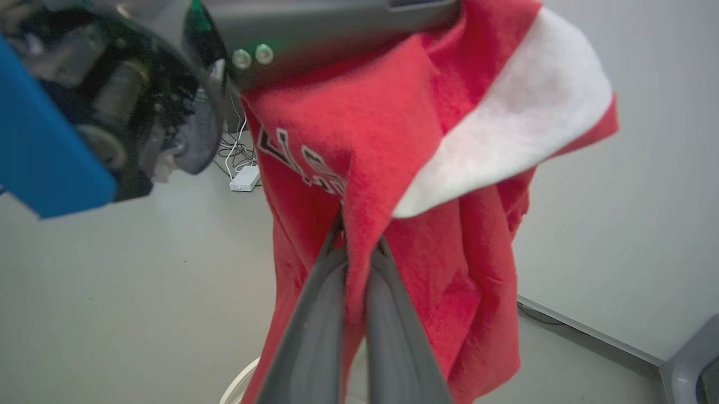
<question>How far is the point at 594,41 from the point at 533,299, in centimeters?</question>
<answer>About 54.7 cm</answer>
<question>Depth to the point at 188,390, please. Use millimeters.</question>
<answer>About 504 mm</answer>
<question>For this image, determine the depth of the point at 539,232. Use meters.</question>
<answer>About 0.583 m</answer>
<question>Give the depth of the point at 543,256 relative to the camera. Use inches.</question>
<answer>About 23.5 in</answer>
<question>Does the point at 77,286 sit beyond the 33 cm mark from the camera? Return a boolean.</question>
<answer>True</answer>
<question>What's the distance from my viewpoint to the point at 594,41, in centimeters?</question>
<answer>About 42.4 cm</answer>
